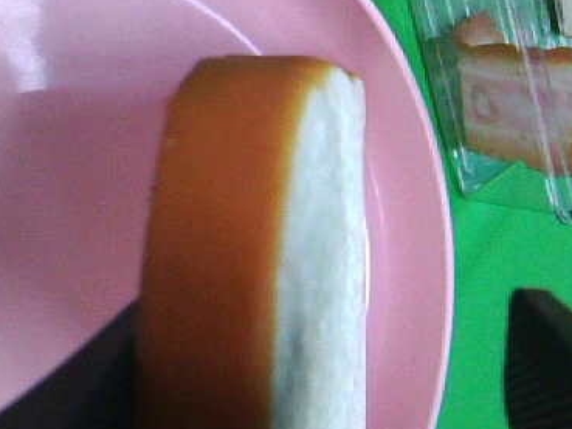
Q1. Tell me how far into the scene the slice @ x=256, y=302 sits, measured from the camera. I need it in inches. Leave out the unit.
A1. 3.3

Q2. Say which is more distant from the camera: the spot at x=458, y=84 or the spot at x=241, y=322.
A2. spot at x=458, y=84

Q3. Less than 10 inches from the camera: is that where the spot at x=56, y=290 is? (Y/N)
A3. Y.

Q4. Is the spot at x=95, y=251 further away from the camera than the spot at x=251, y=87? (Y/N)
A4. Y.

Q5. What's the z-distance of the spot at x=163, y=406 from the camera (inches)? Leave out the unit.
A5. 3.5

Q6. Depth to the spot at x=161, y=288, please. I need it in inches. Leave out the unit.
A6. 3.4

